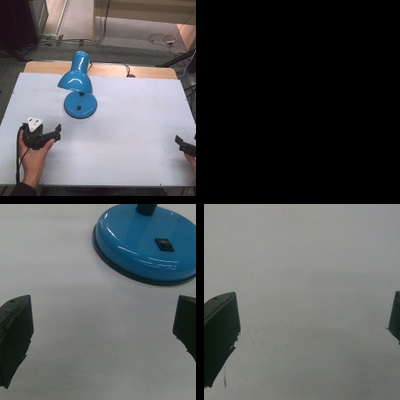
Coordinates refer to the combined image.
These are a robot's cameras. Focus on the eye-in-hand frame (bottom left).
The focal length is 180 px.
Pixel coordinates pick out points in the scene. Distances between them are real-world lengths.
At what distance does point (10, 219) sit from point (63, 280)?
0.128m

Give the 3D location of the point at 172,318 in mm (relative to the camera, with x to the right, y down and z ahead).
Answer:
(69, 16, 170)

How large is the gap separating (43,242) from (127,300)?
12.1cm

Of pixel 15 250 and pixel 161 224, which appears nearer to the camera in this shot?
pixel 15 250

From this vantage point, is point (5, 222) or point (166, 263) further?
point (5, 222)

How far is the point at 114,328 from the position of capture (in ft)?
0.501

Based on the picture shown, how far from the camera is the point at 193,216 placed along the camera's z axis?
0.309m

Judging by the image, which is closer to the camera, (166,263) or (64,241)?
(166,263)

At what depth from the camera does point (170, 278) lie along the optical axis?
0.190 m

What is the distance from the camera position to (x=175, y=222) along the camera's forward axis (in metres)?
0.235

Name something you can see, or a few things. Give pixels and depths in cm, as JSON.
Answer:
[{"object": "small black switch", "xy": [165, 243], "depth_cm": 19.4}]

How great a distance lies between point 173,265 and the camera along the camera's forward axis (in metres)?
0.186

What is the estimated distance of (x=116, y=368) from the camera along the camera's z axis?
13.2cm

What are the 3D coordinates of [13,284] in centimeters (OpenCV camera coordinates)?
(-8.0, -1.7, 16.2)

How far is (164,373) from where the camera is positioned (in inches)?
5.38

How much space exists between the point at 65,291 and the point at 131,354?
0.081 metres

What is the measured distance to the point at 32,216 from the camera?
0.237 meters

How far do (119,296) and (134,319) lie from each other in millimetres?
27
